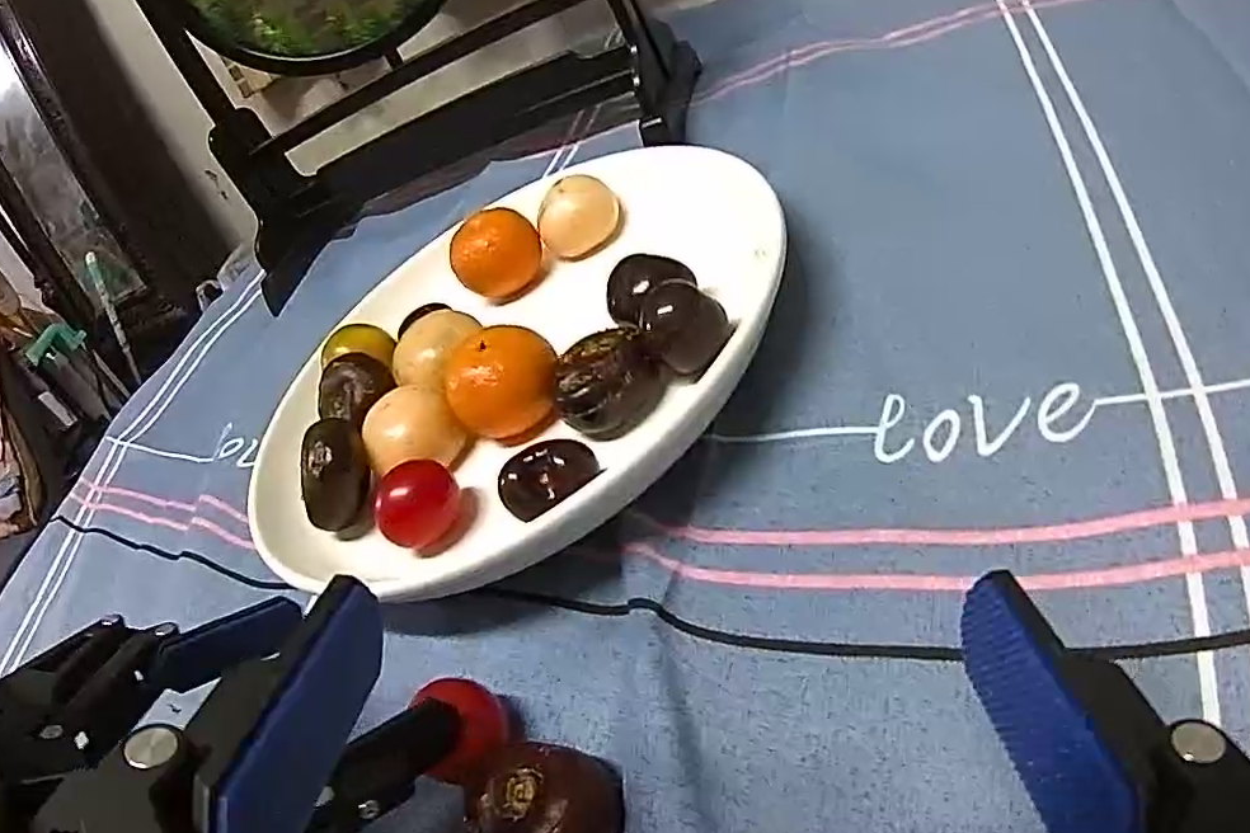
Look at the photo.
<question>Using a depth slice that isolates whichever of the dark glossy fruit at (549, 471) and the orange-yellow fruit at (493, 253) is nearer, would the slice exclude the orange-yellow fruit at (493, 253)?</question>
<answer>yes</answer>
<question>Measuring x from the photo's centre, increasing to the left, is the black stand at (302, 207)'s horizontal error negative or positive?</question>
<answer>positive</answer>
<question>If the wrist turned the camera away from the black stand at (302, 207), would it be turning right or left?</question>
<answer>right</answer>
